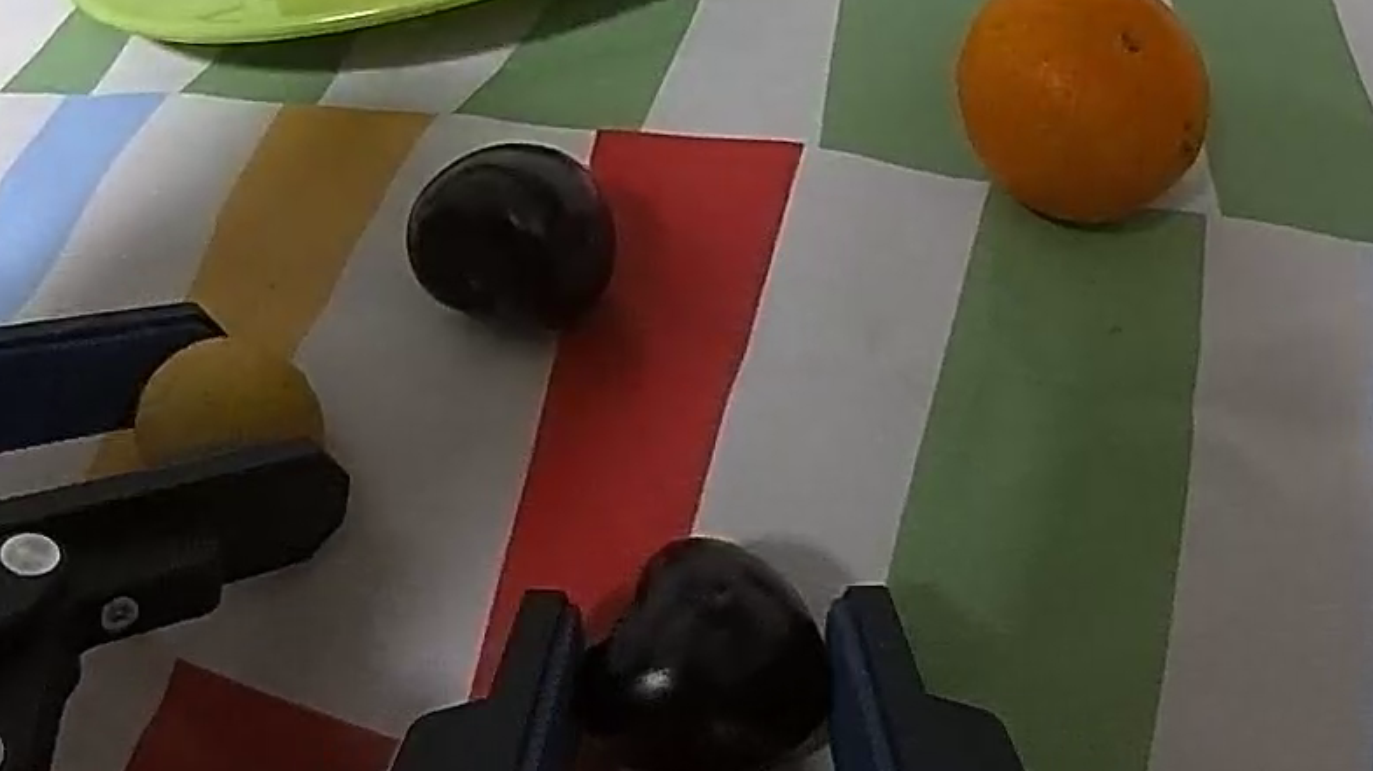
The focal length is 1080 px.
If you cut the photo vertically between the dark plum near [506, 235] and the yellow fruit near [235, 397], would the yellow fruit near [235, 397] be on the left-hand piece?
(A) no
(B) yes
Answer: (B)
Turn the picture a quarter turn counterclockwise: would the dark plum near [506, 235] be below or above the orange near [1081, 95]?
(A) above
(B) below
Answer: (B)
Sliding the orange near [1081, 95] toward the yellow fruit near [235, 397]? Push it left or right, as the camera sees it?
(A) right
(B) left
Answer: (B)
